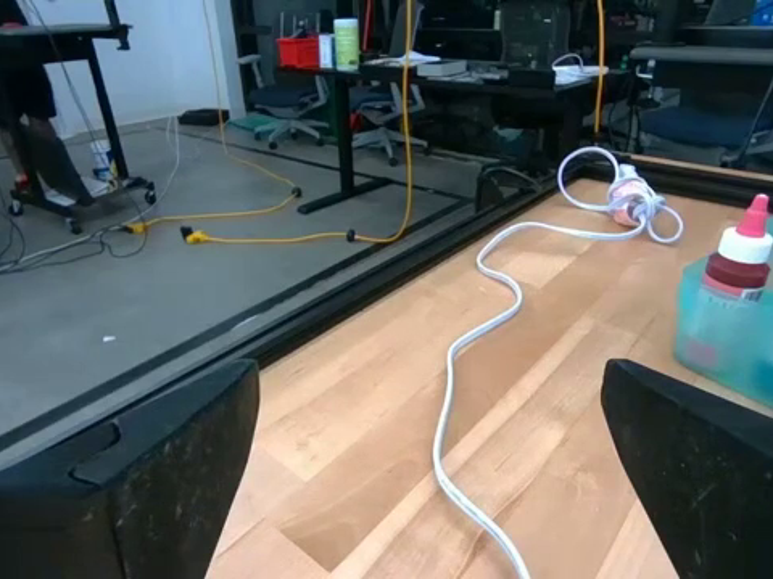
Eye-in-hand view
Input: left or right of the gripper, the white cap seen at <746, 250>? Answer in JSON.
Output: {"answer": "right"}
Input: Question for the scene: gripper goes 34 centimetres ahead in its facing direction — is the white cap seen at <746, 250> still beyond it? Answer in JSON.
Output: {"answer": false}
